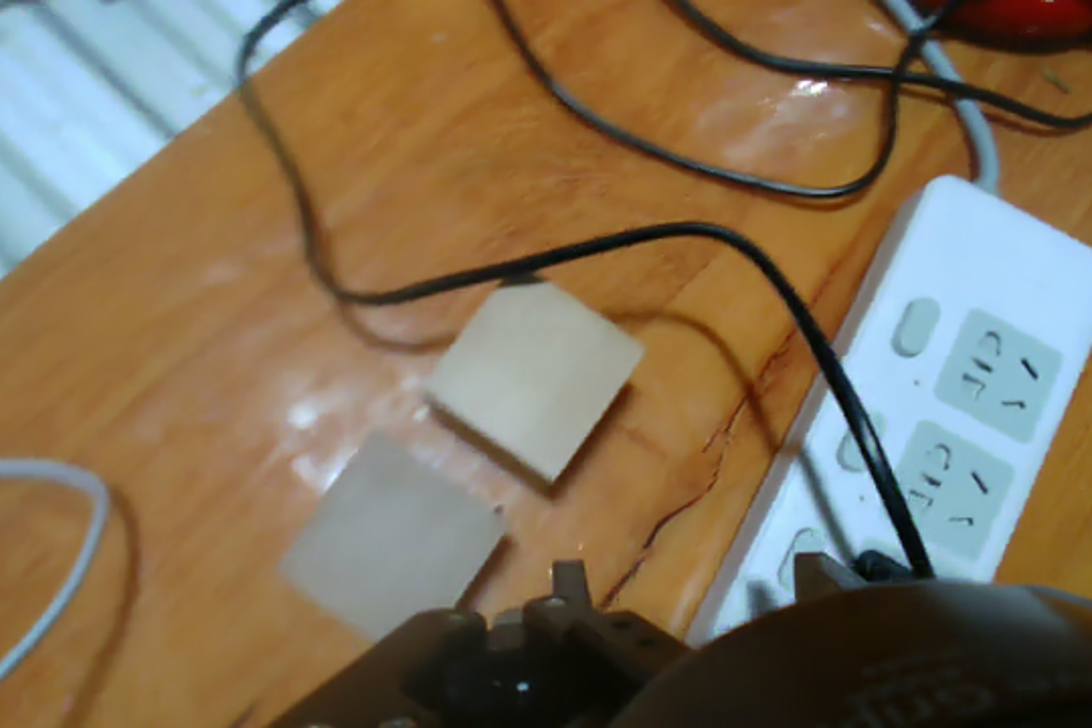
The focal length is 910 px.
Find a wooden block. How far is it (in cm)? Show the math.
Location: (401, 536)
Edge pixels: (344, 620), (440, 476)
Apparent size = sqrt((440 - 344)^2 + (620 - 476)^2) = 173 px
True size: about 4.7 cm
Distance = focal length * true size / apparent size = 910 * 4.7 / 173 = 24.7 cm
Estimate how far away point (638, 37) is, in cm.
34.9
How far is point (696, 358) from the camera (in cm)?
32.4
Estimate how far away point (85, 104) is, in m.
0.332
